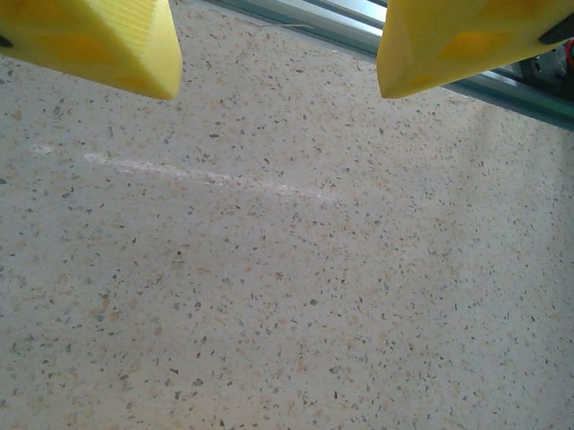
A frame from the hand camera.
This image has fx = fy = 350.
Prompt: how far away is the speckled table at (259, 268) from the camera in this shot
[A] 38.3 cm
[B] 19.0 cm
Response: [B] 19.0 cm

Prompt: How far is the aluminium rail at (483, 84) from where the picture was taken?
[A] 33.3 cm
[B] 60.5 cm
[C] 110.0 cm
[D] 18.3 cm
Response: [A] 33.3 cm

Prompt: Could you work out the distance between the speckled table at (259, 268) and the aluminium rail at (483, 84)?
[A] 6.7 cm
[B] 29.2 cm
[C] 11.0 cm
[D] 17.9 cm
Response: [B] 29.2 cm

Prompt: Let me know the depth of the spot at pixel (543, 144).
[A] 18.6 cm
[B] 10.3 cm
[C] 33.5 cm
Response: [C] 33.5 cm

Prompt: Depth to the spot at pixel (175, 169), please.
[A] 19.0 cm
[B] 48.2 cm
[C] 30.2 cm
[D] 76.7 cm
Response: [A] 19.0 cm

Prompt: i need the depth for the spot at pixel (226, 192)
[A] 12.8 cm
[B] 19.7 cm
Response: [B] 19.7 cm

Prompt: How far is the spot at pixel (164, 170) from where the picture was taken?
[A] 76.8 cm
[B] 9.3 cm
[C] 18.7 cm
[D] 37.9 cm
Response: [C] 18.7 cm

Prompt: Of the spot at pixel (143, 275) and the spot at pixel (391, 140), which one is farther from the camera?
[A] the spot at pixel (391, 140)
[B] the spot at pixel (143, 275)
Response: [A] the spot at pixel (391, 140)

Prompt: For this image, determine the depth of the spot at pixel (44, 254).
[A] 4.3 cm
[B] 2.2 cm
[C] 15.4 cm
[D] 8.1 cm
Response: [C] 15.4 cm

